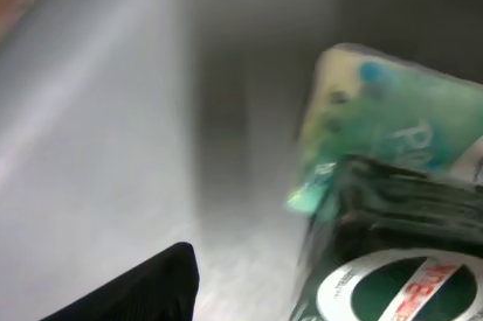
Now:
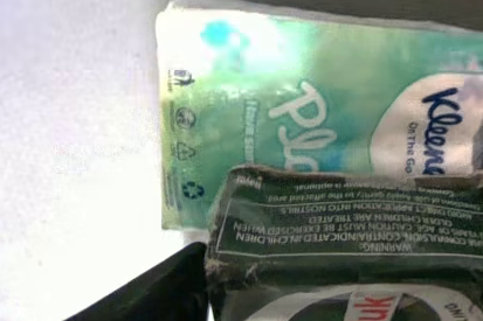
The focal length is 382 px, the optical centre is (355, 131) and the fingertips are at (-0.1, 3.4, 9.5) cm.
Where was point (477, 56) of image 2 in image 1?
out of view
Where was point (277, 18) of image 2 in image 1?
[411, 69]
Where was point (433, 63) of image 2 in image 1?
out of view
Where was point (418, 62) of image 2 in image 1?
out of view
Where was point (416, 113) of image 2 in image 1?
out of view
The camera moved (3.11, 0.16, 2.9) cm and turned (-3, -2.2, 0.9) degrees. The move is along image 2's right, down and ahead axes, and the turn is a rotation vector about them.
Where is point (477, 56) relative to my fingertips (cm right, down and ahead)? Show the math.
Match in image 1: out of view, so can't triangulate
Estimated depth ≈ 8.3 cm
Right of the camera = (x - centre x) × depth / focal length = (477 - 355) × 8.3 / 382 = 2.7 cm
Down from the camera = (y - centre y) × depth / focal length = (56 - 131) × 8.3 / 382 = -1.6 cm
From the fingertips = (right, down, depth) - fingertips = (2.7, -1.6, 8.3) - (-0.1, 3.4, 9.5) = (2.8, -5.0, -1.2) cm
Between the fingers? no
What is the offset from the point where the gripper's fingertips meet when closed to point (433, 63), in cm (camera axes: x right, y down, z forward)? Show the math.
Match in image 1: out of view, so can't triangulate
Estimated depth ≈ 8.3 cm
Right of the camera = (x - centre x) × depth / focal length = (433 - 355) × 8.3 / 382 = 1.7 cm
Down from the camera = (y - centre y) × depth / focal length = (63 - 131) × 8.3 / 382 = -1.5 cm
From the fingertips = (right, down, depth) - fingertips = (1.7, -1.5, 8.3) - (-0.1, 3.4, 9.5) = (1.8, -4.9, -1.2) cm
Between the fingers? no
